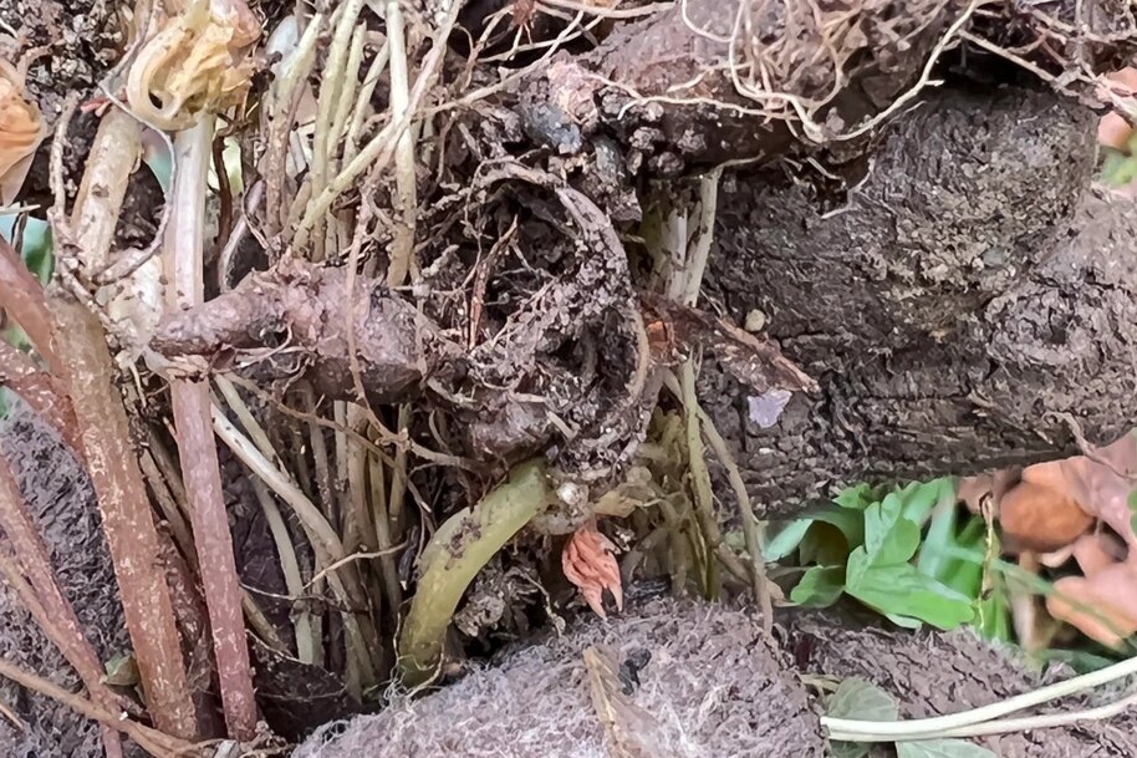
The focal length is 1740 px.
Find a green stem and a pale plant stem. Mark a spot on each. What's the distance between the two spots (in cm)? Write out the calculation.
Green stem: pixel (465, 563), depth ≈ 15.1 cm
Pale plant stem: pixel (204, 446), depth ≈ 14.6 cm
Offset in the image plane ≈ 2.4 cm
Depth offset = 15.1 − 14.6 = 0.5 cm
Distance = √(offset in the image plane² + depth offset²) = √(2.4² + 0.5²) = 2.5 cm
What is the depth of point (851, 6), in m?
0.129
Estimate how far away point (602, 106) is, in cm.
13.7
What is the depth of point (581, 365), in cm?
14.2
